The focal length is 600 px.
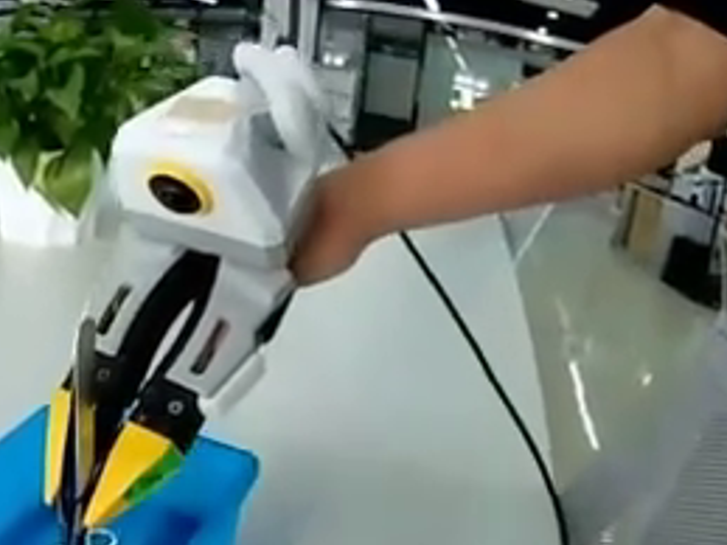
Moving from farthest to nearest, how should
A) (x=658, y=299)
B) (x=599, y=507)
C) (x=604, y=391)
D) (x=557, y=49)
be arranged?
(x=557, y=49), (x=658, y=299), (x=604, y=391), (x=599, y=507)

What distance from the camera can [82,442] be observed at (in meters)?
0.21

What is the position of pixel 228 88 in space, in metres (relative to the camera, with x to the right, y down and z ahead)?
(-0.048, -0.073, 0.220)

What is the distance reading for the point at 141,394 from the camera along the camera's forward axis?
0.22 metres

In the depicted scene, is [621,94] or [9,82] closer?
[621,94]

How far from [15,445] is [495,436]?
1.145ft

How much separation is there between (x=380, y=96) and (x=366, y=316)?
5.82 m

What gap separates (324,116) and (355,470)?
0.24 metres

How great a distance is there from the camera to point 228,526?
0.26 metres

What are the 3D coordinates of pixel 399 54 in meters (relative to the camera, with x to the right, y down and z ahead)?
(0.502, -2.277, 6.005)

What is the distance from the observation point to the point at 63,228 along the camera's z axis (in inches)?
26.59

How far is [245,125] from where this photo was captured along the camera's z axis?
21.1cm

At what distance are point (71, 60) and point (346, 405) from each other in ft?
1.49

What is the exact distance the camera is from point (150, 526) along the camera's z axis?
0.28m

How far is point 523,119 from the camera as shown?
0.989 feet

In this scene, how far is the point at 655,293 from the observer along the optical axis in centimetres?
427.6

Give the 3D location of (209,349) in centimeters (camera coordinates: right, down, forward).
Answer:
(-6.2, 3.1, 22.9)

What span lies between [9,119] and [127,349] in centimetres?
45.9

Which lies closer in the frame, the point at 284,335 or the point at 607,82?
the point at 607,82

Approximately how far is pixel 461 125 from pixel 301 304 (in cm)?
36.0

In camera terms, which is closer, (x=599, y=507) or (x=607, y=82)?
(x=607, y=82)

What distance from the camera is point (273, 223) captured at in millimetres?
222

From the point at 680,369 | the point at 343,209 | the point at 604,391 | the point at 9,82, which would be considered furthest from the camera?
the point at 680,369
